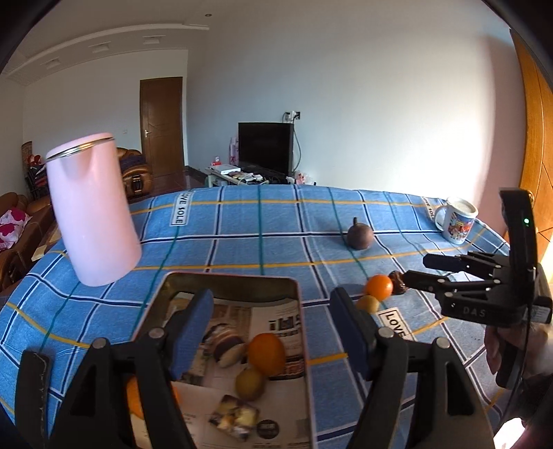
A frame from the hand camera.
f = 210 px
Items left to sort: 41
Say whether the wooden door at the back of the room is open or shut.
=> The wooden door at the back is shut.
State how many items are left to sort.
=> There are 41 items left to sort.
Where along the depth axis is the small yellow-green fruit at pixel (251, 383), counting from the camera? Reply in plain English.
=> The range from the camera to the small yellow-green fruit at pixel (251, 383) is 0.140 meters.
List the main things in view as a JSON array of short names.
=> ["pink cylindrical container", "brown tray", "orange fruits", "dark round fruit", "mug", "black gripper", "tablecloth", "television", "door"]
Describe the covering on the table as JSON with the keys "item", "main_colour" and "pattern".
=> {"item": "tablecloth", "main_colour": "blue", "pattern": "plaid"}
